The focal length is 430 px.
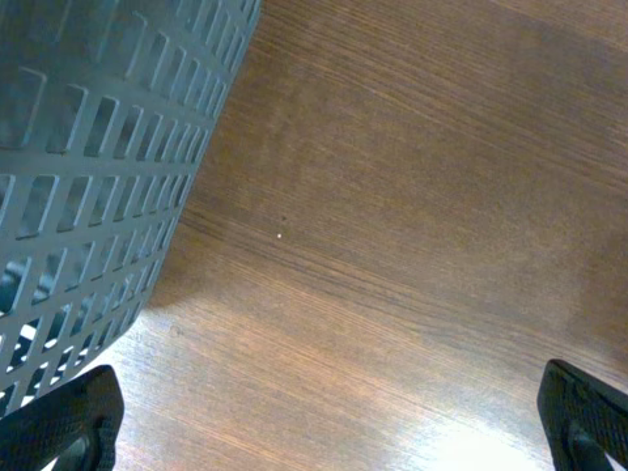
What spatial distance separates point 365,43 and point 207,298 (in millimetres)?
261

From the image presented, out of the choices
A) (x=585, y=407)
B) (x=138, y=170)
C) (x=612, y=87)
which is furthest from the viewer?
(x=612, y=87)

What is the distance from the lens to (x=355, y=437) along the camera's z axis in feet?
1.260

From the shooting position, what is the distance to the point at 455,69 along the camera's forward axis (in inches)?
13.53

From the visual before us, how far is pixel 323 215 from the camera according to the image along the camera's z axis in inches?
14.52

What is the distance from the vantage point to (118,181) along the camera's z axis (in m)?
0.222

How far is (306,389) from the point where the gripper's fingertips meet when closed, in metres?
0.309

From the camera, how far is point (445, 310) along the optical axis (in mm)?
363

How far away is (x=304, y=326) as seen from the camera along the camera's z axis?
380 millimetres

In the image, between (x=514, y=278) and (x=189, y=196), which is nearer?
(x=514, y=278)

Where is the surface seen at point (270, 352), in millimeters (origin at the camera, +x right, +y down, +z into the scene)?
(-39, 106, 387)

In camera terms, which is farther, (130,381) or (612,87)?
(130,381)

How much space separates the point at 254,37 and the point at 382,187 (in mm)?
168

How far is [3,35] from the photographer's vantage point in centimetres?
11.8

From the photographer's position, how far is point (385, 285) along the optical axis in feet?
1.206

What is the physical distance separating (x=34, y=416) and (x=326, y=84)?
0.330 m

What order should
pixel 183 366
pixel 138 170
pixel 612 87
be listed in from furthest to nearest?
pixel 183 366, pixel 612 87, pixel 138 170

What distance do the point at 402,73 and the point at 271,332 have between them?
0.823ft

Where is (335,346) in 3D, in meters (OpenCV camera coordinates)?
(0.020, 0.099, 0.378)

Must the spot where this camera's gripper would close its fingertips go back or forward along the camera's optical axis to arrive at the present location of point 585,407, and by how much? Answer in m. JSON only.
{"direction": "back", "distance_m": 0.020}

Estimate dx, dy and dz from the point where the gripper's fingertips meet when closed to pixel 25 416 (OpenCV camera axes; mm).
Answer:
(-53, -3, -21)

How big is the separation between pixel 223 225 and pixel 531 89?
0.284 metres

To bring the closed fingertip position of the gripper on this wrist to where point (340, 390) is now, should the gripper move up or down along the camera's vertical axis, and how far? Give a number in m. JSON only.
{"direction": "down", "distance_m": 0.106}

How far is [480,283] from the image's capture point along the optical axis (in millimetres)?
357

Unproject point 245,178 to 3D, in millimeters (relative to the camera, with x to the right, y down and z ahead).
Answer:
(-59, -50, 375)

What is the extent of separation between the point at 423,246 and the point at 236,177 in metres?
0.173

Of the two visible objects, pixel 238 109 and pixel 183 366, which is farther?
pixel 183 366
